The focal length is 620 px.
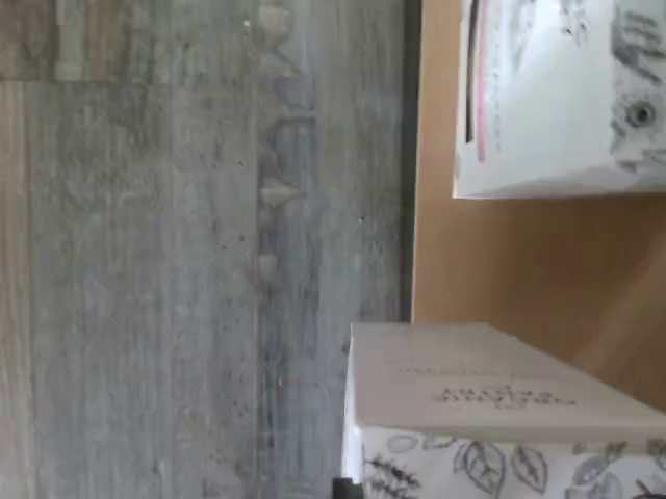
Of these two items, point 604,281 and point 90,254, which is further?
point 90,254

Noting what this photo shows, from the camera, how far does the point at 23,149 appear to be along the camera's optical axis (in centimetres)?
39.7

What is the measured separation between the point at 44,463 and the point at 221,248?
0.592 ft

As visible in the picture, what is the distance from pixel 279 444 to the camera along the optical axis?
1.385 ft

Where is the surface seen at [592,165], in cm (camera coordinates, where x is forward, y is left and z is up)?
(17.7, -7.0, 2.7)

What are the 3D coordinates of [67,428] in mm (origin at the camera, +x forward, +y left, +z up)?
(410, 178, -109)

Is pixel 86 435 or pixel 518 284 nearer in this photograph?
pixel 518 284

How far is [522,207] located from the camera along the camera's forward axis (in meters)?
0.351

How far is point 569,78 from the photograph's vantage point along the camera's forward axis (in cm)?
18.9

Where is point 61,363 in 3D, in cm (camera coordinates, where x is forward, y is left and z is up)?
(40.7, 18.1, -6.6)

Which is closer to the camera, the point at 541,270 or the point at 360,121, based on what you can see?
the point at 541,270

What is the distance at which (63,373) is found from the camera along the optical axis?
0.408m

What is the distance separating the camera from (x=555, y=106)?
0.660ft

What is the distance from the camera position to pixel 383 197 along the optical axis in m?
0.417

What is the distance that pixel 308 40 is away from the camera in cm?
40.6

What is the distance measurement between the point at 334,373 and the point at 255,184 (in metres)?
0.137

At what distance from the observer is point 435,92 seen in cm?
34.4

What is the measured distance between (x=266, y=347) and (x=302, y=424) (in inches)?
2.27

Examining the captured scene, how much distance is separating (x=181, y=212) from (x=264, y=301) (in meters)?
0.079

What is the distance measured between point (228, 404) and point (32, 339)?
13.1cm

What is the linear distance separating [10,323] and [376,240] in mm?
241
